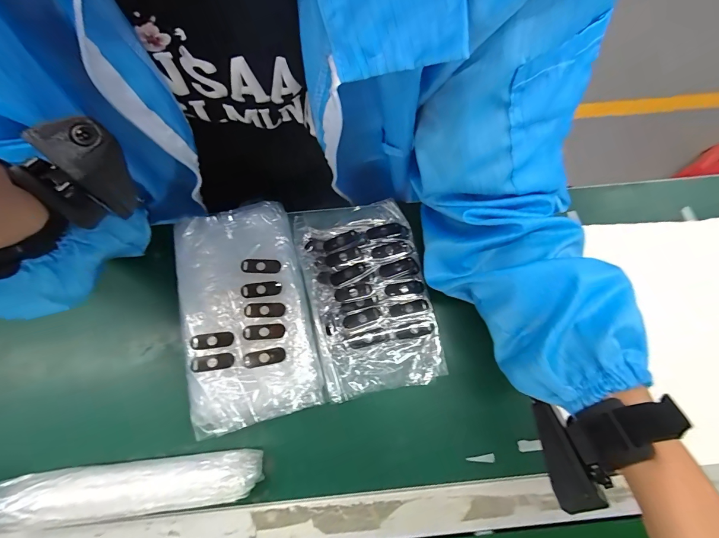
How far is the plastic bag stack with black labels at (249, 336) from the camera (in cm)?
34.7
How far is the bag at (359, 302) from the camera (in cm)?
36.3
